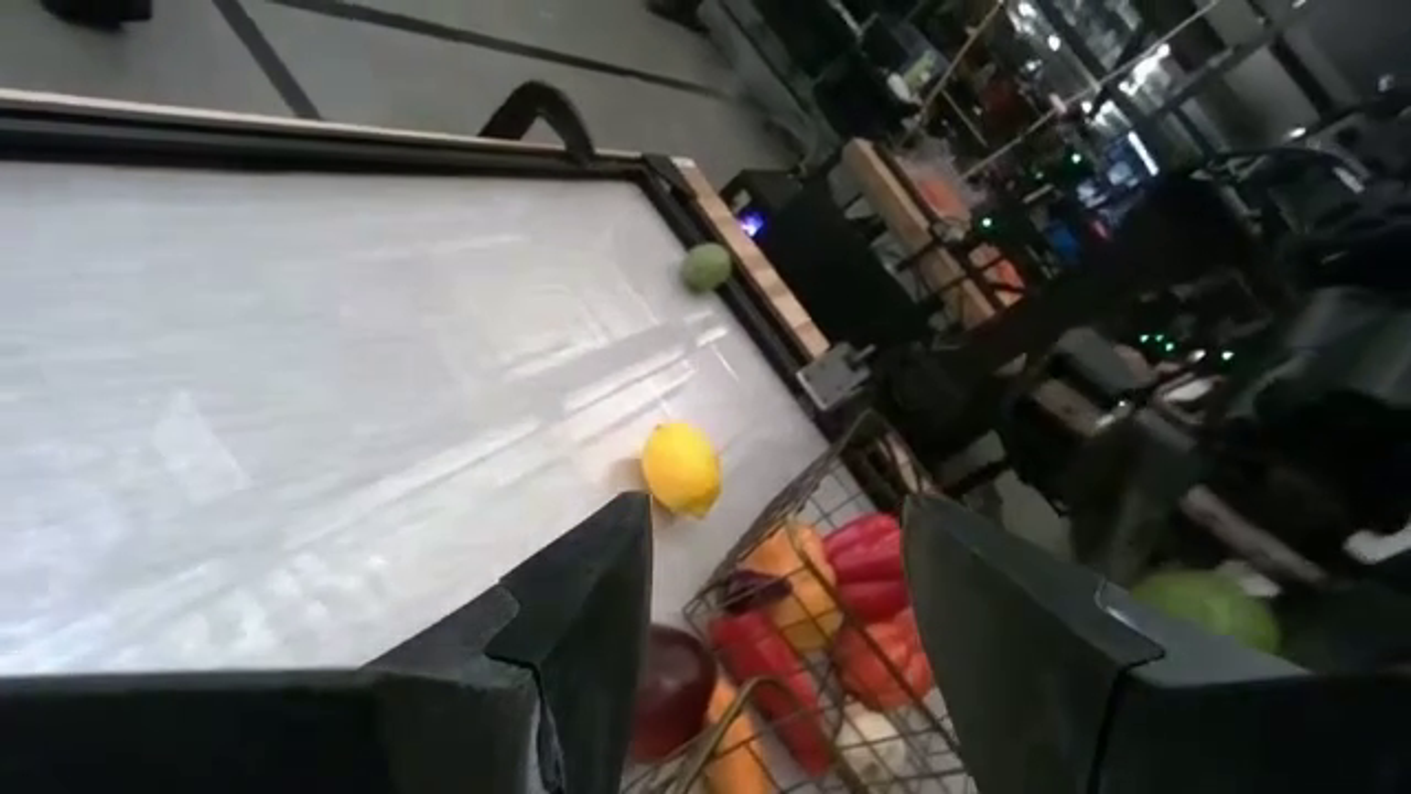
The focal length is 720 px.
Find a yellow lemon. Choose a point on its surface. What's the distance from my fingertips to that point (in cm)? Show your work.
Where the fingertips would meet: at (778, 529), depth ≈ 11.0 cm
Yellow lemon: at (682, 468), depth ≈ 49.5 cm
Forward = object depth − fingertip depth = 49.5 − 11.0 = 38.5 cm
Right of the fingertips ≈ -3.1 cm
Down from the fingertips ≈ 2.5 cm
Distance = √(forward² + right² + down²) = √(38.5² + (-3.1)² + 2.5²) = 38.7 cm
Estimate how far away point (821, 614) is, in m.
0.47
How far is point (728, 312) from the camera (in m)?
0.77
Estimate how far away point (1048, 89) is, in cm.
389.3
